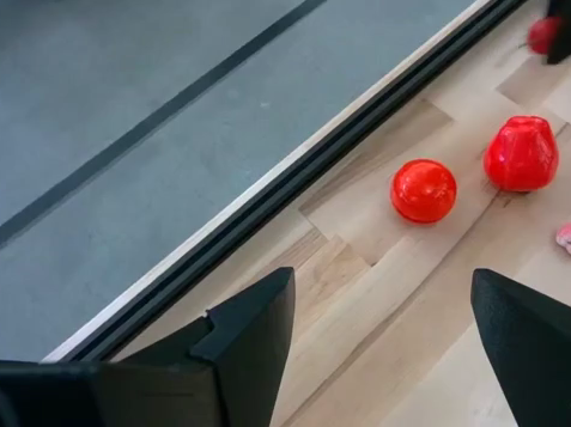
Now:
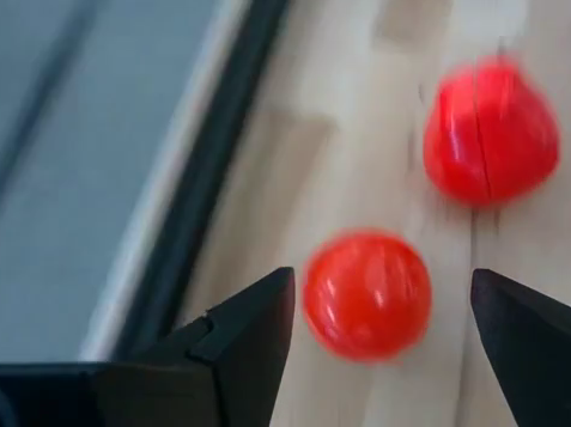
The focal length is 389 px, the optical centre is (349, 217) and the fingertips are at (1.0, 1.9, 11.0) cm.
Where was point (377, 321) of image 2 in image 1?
[422, 199]
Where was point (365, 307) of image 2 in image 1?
[420, 191]
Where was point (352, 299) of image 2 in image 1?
[415, 185]
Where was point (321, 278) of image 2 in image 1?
[407, 172]
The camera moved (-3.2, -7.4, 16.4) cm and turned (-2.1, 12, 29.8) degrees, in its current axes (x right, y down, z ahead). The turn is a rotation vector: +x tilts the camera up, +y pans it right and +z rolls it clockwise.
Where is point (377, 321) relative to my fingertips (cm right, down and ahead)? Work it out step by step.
Same point in image 1: (422, 199)
Lens distortion: small
Without the rotation = (422, 199) rotated by (2.1, -12, -29.8) degrees = (321, 173)
Parallax in y = 173 - 321 = -148 px
Pixels from centre = 173 - 217 = -44 px
Depth = (focal length · move down - pixels from centre · move ahead) / parallax = (389 · (-7.4) - (-44) · 16.4) / (-148) = (-2878.6 - (-721.6)) / (-148) = -2157 / (-148) = 14.6 cm
Right of the camera = (x - centre x) · depth / focal length = (377 - 349) · 14.6 / 389 = 1.1 cm
Down from the camera = (y - centre y) · depth / focal length = (321 - 217) · 14.6 / 389 = 3.9 cm
Offset = (right, down, depth) - fingertips = (1.1, 3.9, 14.6) - (1.0, 1.9, 11.0) = (0.1, 2.0, 3.6) cm
Between the fingers? no
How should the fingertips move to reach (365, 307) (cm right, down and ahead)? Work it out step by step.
Same point in image 1: (420, 191)
Lens distortion: small
Without the rotation = (420, 191) rotated by (2.1, -12, -29.8) degrees = (316, 167)
Parallax in y = 167 - 307 = -140 px
Pixels from centre = 167 - 217 = -50 px
Depth = (focal length · move down - pixels from centre · move ahead) / parallax = (389 · (-7.4) - (-50) · 16.4) / (-140) = (-2878.6 - (-820)) / (-140) = -2058.6 / (-140) = 14.7 cm
Right of the camera = (x - centre x) · depth / focal length = (365 - 349) · 14.7 / 389 = 0.6 cm
Down from the camera = (y - centre y) · depth / focal length = (307 - 217) · 14.7 / 389 = 3.4 cm
Offset = (right, down, depth) - fingertips = (0.6, 3.4, 14.7) - (1.0, 1.9, 11.0) = (-0.4, 1.5, 3.7) cm
Between the fingers? no
